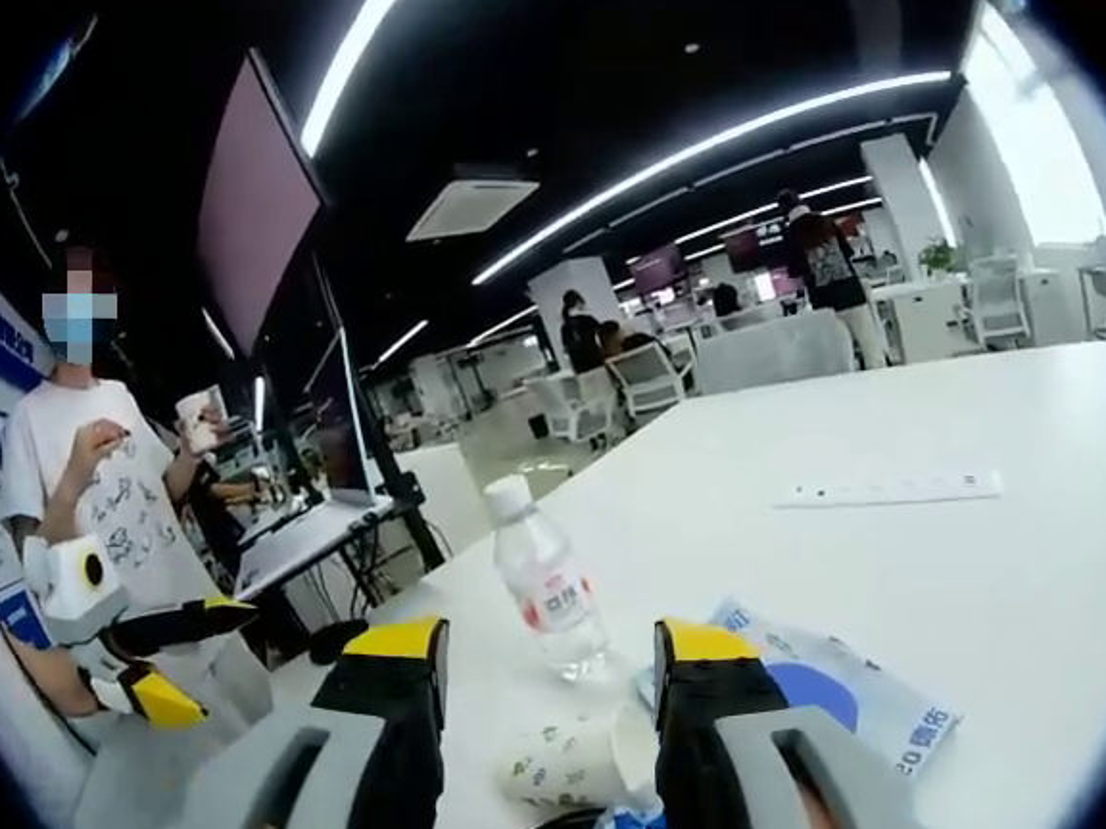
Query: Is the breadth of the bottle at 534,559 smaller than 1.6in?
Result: no
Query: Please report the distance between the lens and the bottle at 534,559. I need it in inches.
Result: 10.8in
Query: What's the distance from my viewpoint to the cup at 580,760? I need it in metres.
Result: 0.159m
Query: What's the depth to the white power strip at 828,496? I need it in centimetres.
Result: 39.1cm
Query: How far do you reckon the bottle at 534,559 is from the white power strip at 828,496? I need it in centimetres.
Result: 35.9cm
